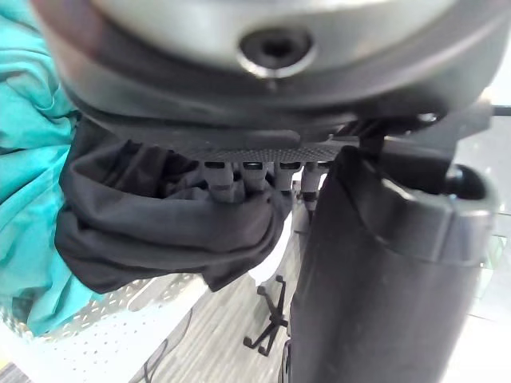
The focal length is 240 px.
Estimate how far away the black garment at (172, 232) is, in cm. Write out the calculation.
Real span ≈ 13.6 cm
Opposite edges: (65, 197), (260, 262)
Span in the image = √((260 - 65)² + (262 - 197)²) = 206 px
Depth = focal length · real span / span in the image = 240 · 13.6 / 206 = 15.8 cm
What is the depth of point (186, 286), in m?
0.266
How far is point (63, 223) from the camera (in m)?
0.157
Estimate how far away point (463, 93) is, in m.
0.043
